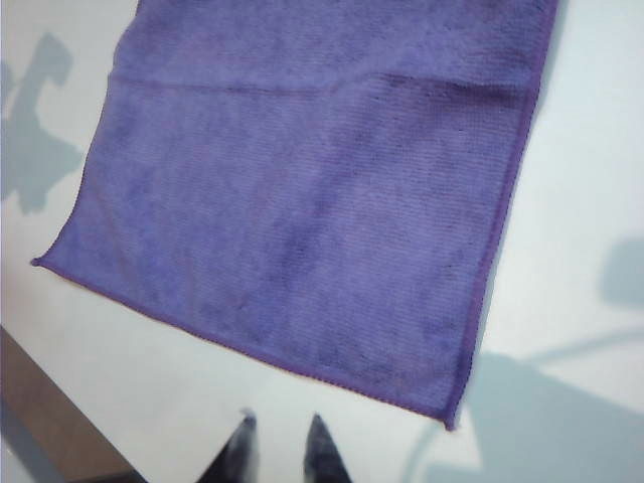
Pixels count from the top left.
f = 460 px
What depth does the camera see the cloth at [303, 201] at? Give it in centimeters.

About 24.7 centimeters

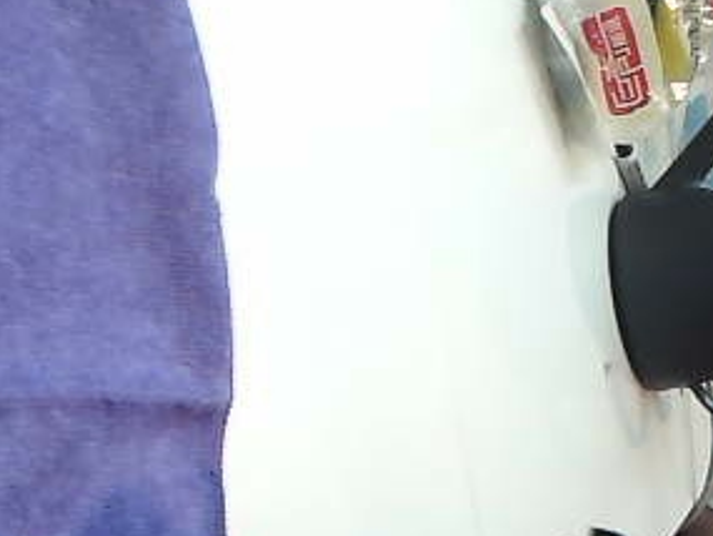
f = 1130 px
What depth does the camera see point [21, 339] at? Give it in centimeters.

About 29.0 centimeters

